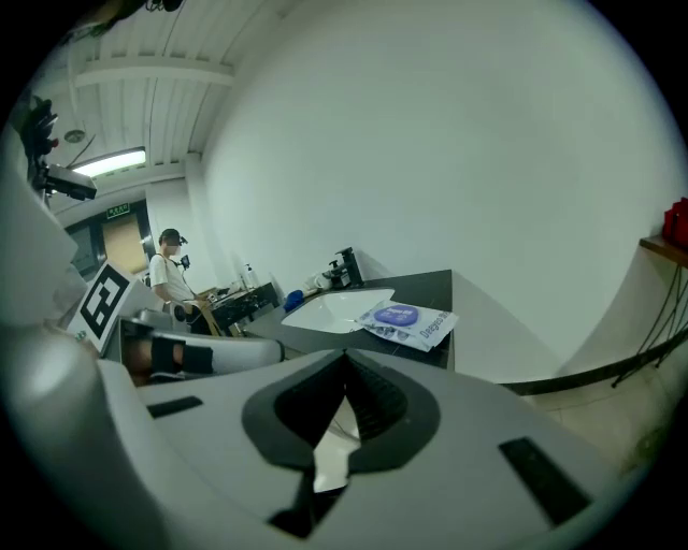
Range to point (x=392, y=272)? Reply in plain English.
Its depth is about 0.683 metres.
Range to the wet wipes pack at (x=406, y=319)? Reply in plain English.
Its depth is about 0.306 metres.
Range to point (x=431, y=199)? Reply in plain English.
Its depth is about 0.501 metres.
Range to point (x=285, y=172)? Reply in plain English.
Its depth is about 0.814 metres.
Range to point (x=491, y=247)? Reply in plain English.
Its depth is about 0.439 metres.
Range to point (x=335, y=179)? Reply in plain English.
Its depth is about 0.671 metres.
